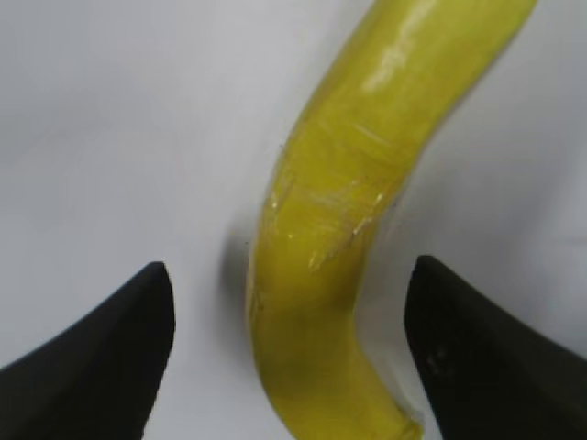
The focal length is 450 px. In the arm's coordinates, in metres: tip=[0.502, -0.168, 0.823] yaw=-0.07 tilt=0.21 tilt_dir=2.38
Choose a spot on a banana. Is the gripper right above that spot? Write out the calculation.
Banana: pixel (330, 238)
Where the gripper would land: (300, 266)
Offset right in the image ≈ 0.009 m
Offset up in the image ≈ 0.009 m
Image right, in the arm's axes = (cos(yaw), sin(yaw)) = (cos(-0.07), sin(-0.07)) = (0.998, -0.070)
Image up, in the arm's axes = (-sin(yaw), cos(yaw)) = (0.070, 0.998)
Move = offset right * image right + offset up * image up = 0.009 * (0.998, -0.070) + 0.009 * (0.070, 0.998) = (0.010, 0.008) m
Target = tip + move = (0.502, -0.168) + (0.010, 0.008) = (0.512, -0.160) m
Length of the move = sqrt(0.010^2 + 0.008^2) = 0.013 m
Lined up (within 0.02 m)? 0.013 < 0.02, so yes
